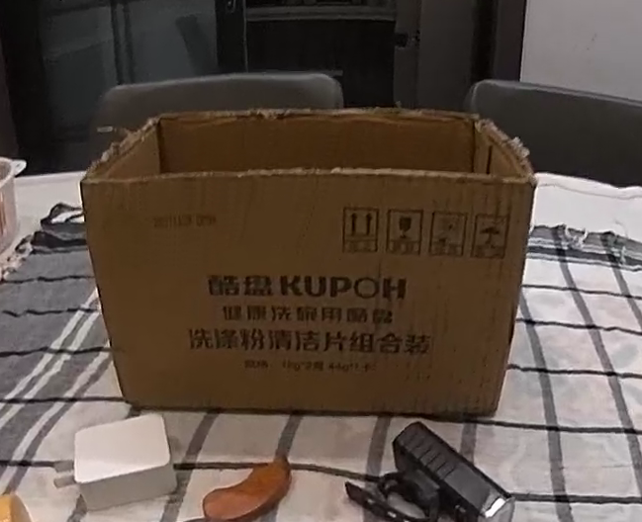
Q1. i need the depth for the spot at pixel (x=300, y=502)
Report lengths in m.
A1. Looks like 0.297 metres.

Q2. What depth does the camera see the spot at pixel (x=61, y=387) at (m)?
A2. About 0.390 metres from the camera.

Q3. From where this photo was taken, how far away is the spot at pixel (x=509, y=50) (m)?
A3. Depth: 1.462 metres.

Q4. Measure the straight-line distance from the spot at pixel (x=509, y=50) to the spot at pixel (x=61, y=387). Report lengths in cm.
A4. 140.7 centimetres

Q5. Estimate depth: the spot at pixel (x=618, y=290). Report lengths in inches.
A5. 19.6 inches or so.

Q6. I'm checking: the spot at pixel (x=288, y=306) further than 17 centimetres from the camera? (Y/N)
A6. Y

